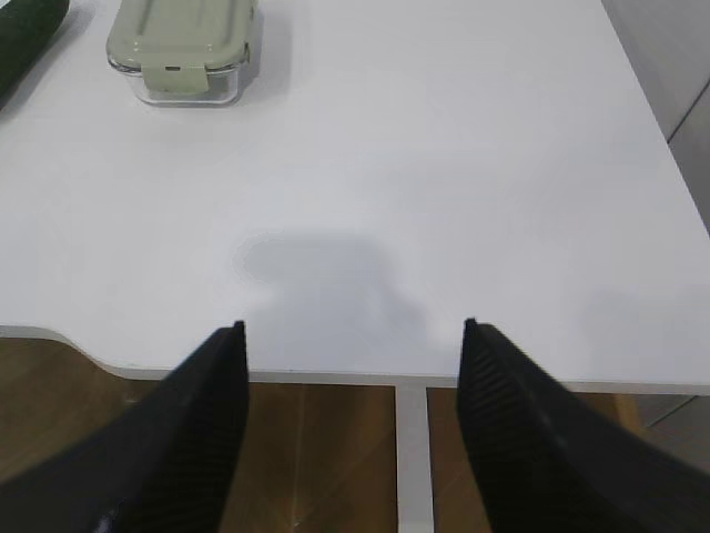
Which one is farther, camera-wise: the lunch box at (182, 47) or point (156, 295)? The lunch box at (182, 47)
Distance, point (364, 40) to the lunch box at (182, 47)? Roughly 0.182 metres
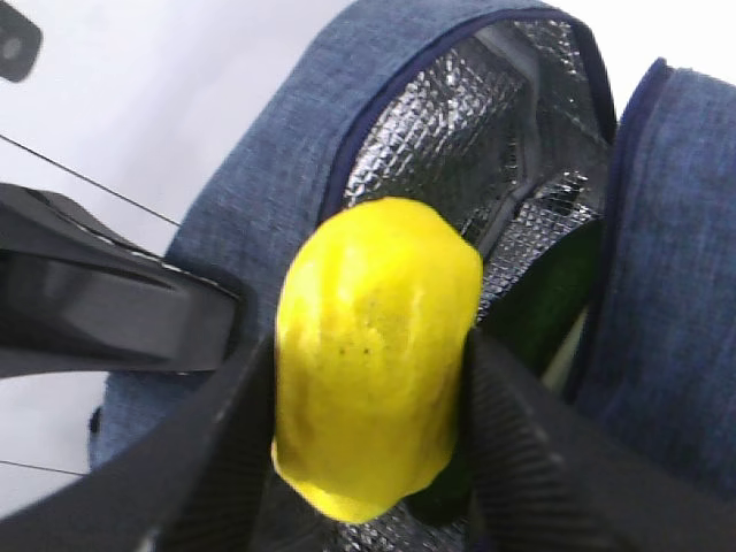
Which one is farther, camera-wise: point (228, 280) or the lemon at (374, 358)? Point (228, 280)
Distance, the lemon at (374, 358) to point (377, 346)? Roughly 0.002 metres
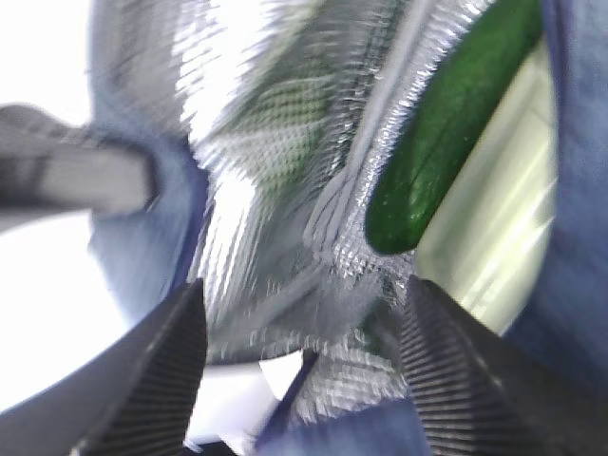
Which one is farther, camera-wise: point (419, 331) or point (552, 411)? Point (419, 331)
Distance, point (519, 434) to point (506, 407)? Roughly 0.006 metres
